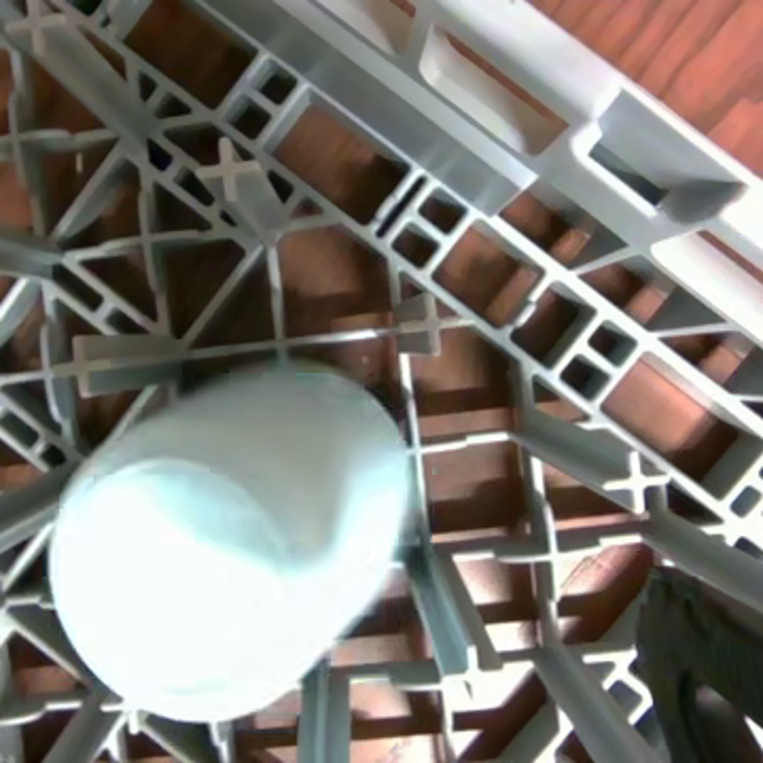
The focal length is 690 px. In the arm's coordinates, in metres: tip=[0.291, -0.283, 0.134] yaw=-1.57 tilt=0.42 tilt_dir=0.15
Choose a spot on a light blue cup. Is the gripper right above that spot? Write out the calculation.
Light blue cup: at (234, 539)
Going straight down, the gripper lands at: (299, 572)
Error right in the image ≈ -0.012 m
Error up in the image ≈ 0.006 m
Image right, in the arm's axes = (cos(yaw), sin(yaw)) = (cos(-1.57), sin(-1.57)) = (0.001, -1.000)
Image up, in the arm's axes = (-sin(yaw), cos(yaw)) = (1.000, 0.001)
Move = error right * image right + error up * image up = -0.012 * (0.001, -1.000) + 0.006 * (1.000, 0.001) = (0.006, 0.012) m
Goal = tip + move = (0.291, -0.283) + (0.006, 0.012) = (0.297, -0.271) m
Length of the move = sqrt(0.006^2 + 0.012^2) = 0.013 m
Lined up (within 0.02 m)? 0.013 < 0.02, so yes
